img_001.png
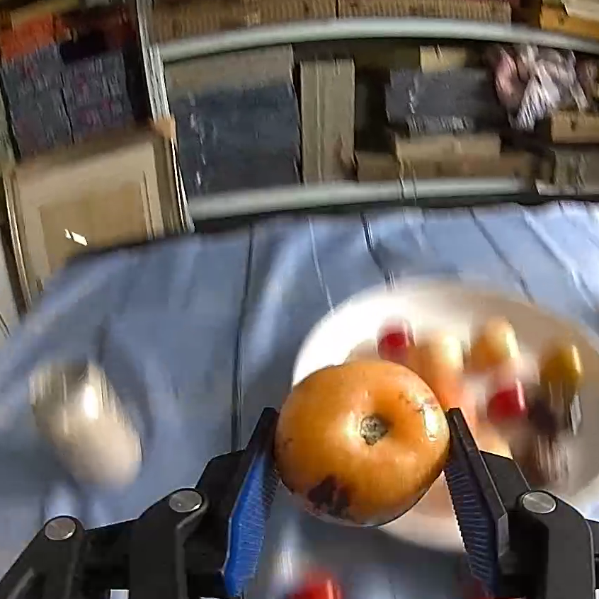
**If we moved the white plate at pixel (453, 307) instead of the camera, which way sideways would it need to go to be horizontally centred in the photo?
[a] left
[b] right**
[a]

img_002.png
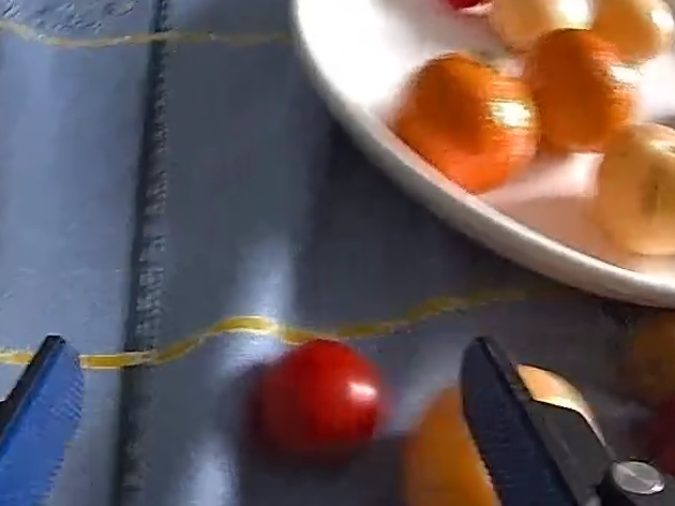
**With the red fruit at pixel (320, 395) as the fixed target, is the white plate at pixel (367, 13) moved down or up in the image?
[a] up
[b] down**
[b]

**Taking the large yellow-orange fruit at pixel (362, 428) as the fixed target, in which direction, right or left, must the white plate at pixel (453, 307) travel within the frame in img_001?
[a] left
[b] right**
[a]

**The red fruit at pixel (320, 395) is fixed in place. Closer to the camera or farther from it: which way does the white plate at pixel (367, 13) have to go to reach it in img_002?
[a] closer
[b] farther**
[a]

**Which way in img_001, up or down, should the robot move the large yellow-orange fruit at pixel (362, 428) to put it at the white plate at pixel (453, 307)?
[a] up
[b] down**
[a]

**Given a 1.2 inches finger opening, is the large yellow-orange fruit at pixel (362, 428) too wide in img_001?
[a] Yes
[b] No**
[a]

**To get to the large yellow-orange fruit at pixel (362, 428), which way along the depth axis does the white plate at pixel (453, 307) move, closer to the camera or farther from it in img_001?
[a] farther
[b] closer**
[b]

